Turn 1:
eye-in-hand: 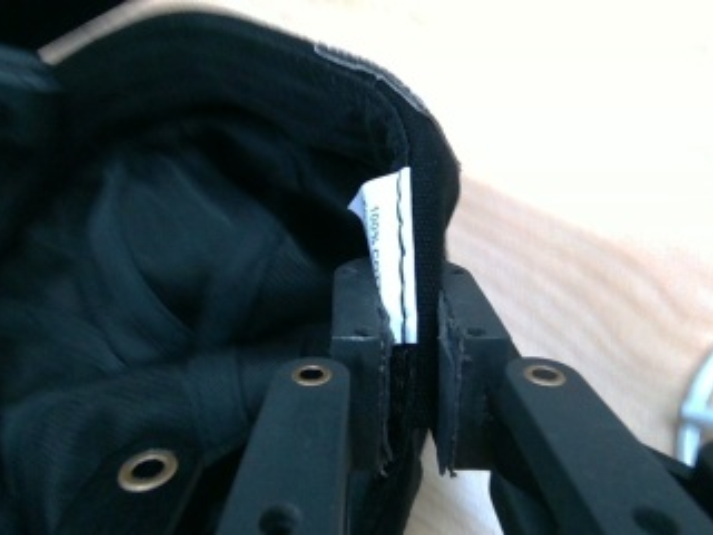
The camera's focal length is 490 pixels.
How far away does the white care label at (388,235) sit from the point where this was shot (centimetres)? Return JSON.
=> {"estimate_cm": 9.1}
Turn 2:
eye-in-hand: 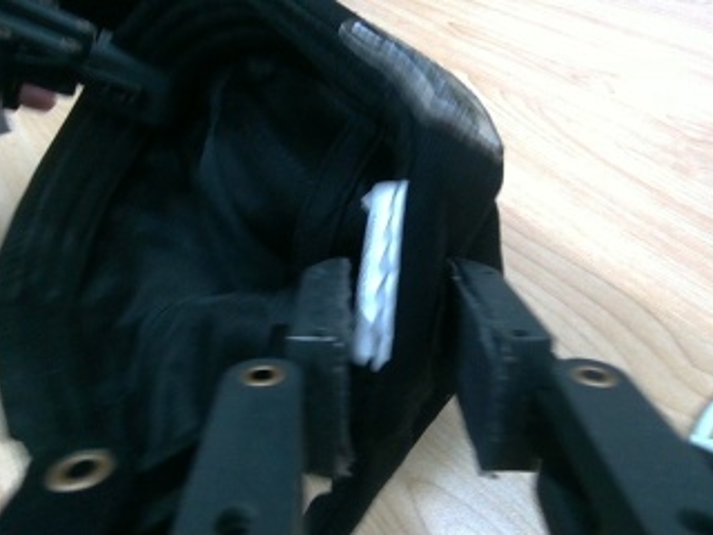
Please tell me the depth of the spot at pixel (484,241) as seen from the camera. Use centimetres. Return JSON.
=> {"estimate_cm": 13.9}
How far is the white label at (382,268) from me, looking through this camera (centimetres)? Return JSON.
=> {"estimate_cm": 9.4}
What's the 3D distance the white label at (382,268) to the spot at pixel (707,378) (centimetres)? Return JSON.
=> {"estimate_cm": 17.3}
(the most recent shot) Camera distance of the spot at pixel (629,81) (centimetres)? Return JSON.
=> {"estimate_cm": 33.2}
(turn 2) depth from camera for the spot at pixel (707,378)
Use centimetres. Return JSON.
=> {"estimate_cm": 19.2}
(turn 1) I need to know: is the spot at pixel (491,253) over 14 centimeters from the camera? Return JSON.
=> {"estimate": true}
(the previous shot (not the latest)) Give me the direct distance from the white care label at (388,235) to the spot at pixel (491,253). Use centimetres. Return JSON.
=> {"estimate_cm": 11.4}
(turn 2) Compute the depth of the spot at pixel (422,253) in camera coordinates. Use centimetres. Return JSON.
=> {"estimate_cm": 9.5}
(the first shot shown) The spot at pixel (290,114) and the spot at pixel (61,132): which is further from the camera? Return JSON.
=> {"estimate": "spot at pixel (61,132)"}
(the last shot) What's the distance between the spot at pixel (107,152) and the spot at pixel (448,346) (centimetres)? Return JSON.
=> {"estimate_cm": 17.4}
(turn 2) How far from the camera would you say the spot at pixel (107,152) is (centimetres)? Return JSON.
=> {"estimate_cm": 20.3}
